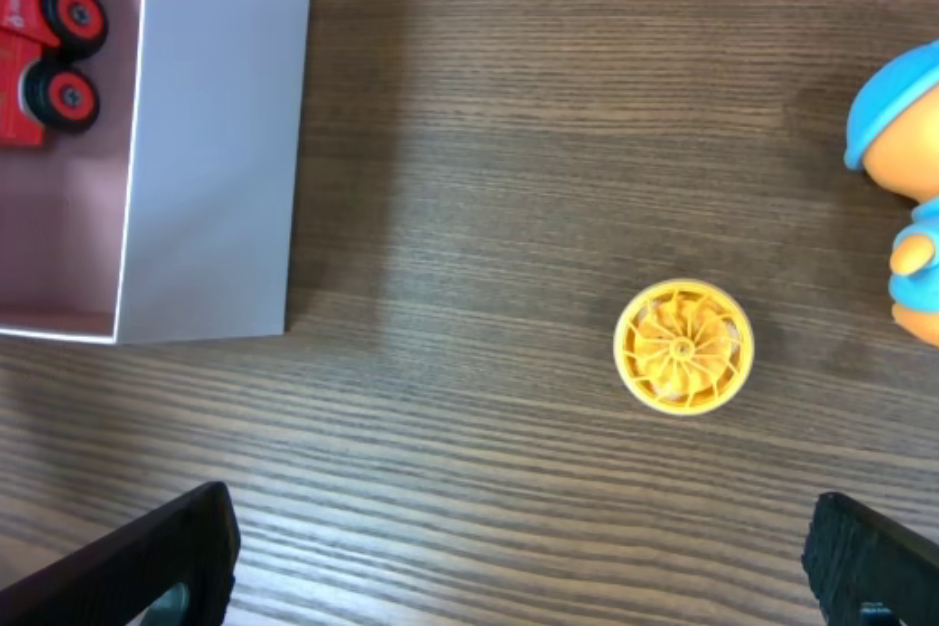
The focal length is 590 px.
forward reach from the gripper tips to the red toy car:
23 cm
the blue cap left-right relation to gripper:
right
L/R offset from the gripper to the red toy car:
left: 24 cm
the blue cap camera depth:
19 cm
